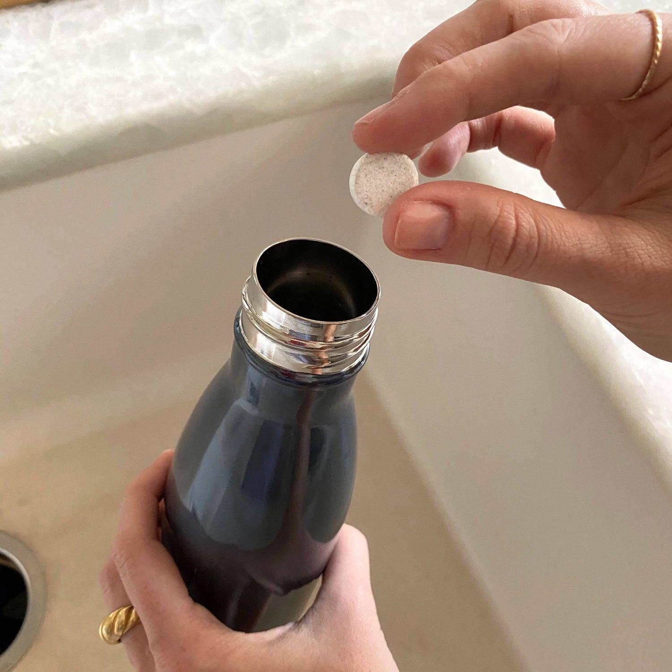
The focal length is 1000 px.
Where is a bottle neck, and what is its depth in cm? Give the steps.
Location: (309, 308)
Edge pixels: (251, 275), (368, 342)
Span in the image = sqrt((368 - 251)**2 + (342 - 275)**2) = 135 px
Physical span ~ 4.4 cm
Distance from the camera = focal length * physical span / span in the image = 1000 * 4.4 / 135 = 32.6 cm
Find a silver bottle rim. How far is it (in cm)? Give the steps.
Location: (304, 332)
Edge pixels: (241, 310), (368, 344)
Span in the image = sqrt((368 - 241)**2 + (344 - 310)**2) = 131 px
Physical span ~ 4.1 cm
Distance from the camera = focal length * physical span / span in the image = 1000 * 4.1 / 131 = 31.3 cm
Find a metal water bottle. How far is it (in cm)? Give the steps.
Location: (275, 437)
Edge pixels: (229, 626), (323, 244)
Span in the image = sqrt((323 - 229)**2 + (626 - 244)**2) = 393 px
Physical span ~ 14.3 cm
Distance from the camera = focal length * physical span / span in the image = 1000 * 14.3 / 393 = 36.4 cm
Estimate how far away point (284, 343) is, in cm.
31.1
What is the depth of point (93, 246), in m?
0.46
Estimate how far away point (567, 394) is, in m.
0.42
